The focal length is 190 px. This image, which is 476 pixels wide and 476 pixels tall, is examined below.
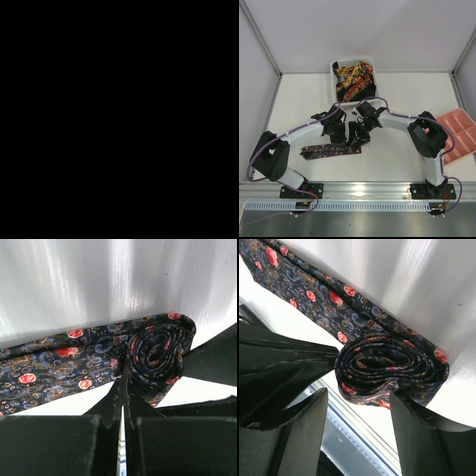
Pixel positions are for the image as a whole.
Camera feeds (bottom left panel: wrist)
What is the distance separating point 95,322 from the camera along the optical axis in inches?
5.86

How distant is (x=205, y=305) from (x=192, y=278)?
33 mm

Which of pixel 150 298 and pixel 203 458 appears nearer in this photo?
pixel 203 458

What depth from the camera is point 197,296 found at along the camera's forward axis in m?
0.164

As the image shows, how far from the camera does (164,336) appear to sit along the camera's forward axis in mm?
153

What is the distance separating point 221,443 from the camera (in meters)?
0.029

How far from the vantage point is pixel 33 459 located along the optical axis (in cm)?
2.9

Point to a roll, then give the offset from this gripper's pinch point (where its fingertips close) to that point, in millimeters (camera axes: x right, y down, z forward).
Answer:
(161, 357), offset (30, -18, 0)

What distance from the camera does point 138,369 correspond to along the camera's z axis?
14.8 cm

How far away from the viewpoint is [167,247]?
0.430 feet

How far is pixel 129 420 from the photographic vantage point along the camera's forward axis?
0.071 m

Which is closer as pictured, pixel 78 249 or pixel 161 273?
pixel 78 249

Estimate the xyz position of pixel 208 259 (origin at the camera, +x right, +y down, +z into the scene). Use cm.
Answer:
(7.1, -7.7, 14.6)

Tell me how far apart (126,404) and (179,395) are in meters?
0.179

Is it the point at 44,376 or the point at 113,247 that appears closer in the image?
the point at 113,247

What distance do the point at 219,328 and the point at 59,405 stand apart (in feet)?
0.591

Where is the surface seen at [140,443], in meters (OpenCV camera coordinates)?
(0.004, 0.015, 0.032)
